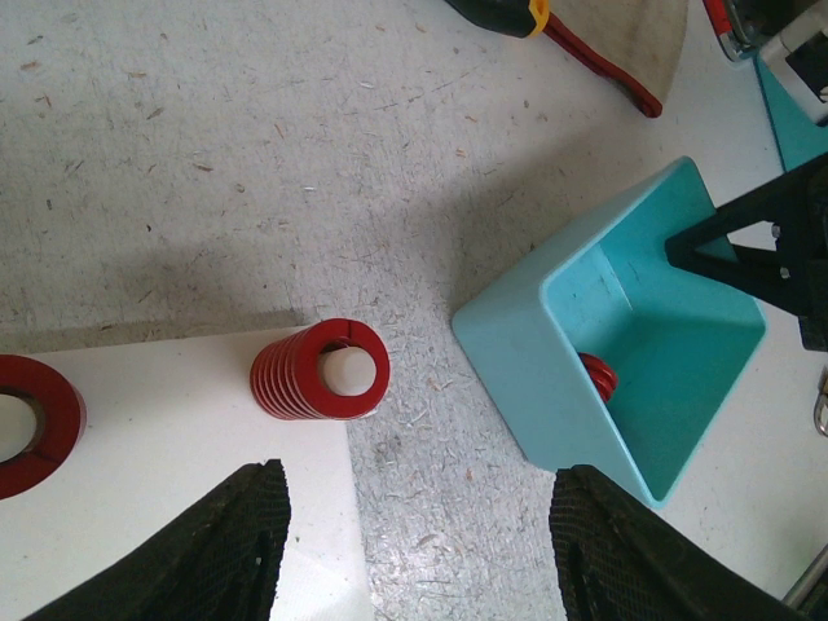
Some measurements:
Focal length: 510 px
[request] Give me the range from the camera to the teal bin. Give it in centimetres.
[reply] 21.5 centimetres.
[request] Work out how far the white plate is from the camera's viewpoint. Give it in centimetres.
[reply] 16.4 centimetres.
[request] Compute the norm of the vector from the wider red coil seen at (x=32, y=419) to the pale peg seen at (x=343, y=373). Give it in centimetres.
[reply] 6.9 centimetres.
